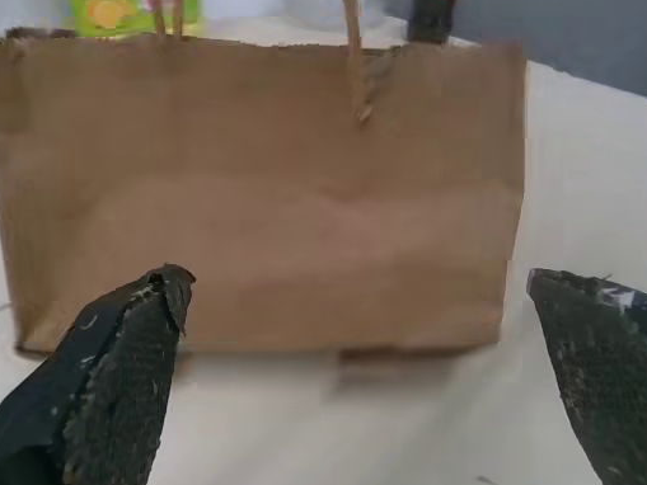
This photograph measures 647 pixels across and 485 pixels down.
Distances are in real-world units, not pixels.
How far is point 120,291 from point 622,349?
80mm

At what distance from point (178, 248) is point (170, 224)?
10 millimetres

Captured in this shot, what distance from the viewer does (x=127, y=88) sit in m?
0.18

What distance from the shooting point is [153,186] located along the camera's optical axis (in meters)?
0.19

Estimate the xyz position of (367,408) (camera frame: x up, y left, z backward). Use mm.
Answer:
(-80, -21, -241)

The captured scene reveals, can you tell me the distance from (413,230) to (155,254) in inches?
4.05

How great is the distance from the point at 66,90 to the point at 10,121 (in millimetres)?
24

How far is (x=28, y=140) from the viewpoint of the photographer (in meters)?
0.18

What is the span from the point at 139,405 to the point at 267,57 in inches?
5.24

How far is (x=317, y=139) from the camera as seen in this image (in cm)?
18.6

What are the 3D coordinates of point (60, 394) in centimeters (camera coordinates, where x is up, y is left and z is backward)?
(-1.9, 3.2, -6.1)

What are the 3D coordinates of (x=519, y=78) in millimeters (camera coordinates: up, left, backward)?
(62, -73, -187)

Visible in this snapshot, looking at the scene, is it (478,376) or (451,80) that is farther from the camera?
(478,376)

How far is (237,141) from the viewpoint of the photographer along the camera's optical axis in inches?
7.32

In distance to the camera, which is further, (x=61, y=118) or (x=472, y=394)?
(x=472, y=394)

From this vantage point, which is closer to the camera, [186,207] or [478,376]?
[186,207]

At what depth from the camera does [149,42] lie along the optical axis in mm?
175

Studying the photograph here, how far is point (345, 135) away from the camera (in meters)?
0.18

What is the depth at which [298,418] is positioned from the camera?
0.23 m

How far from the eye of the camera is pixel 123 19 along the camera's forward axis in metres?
0.53

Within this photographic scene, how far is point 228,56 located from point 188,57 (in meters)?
0.01
